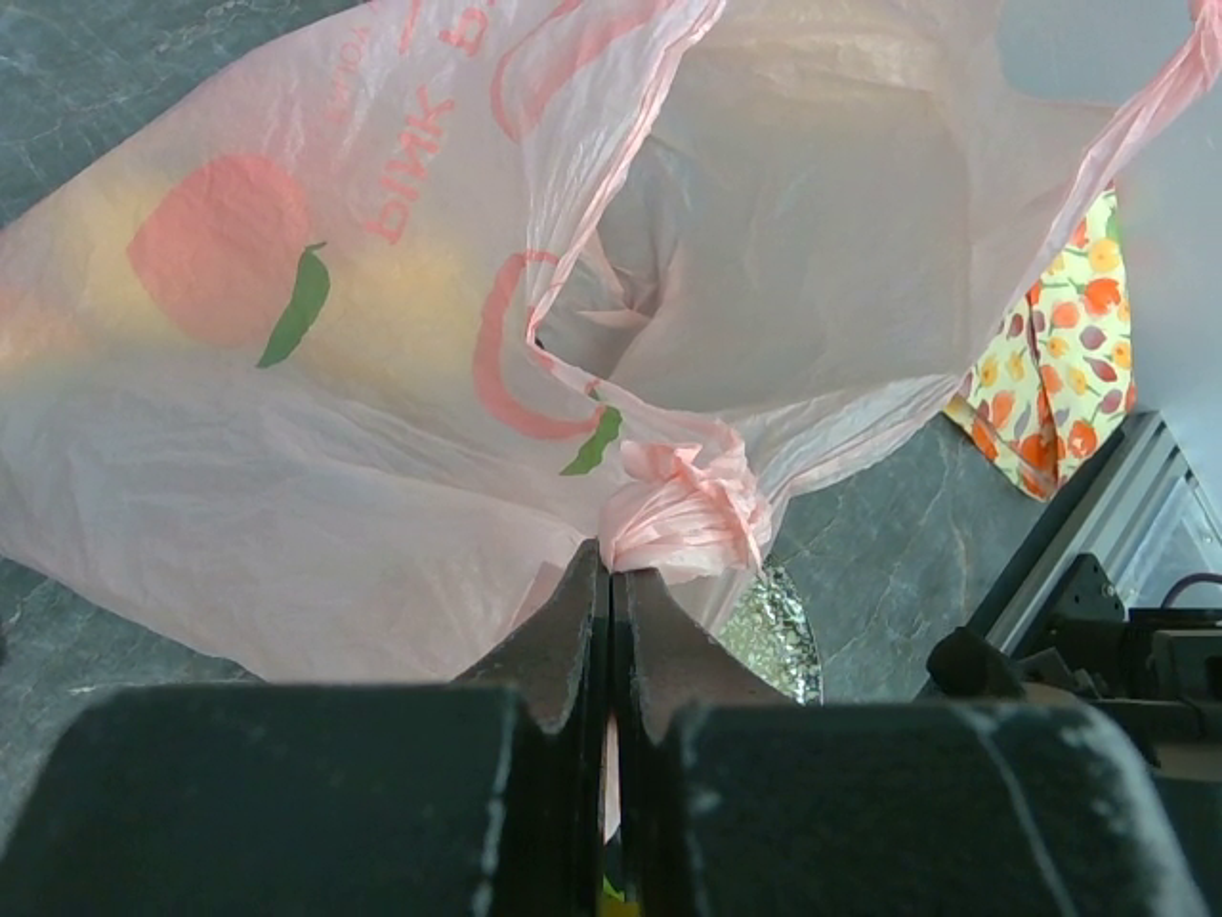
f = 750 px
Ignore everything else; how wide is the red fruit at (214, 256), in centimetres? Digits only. 5.8
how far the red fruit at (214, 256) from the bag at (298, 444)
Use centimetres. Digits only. 7.3
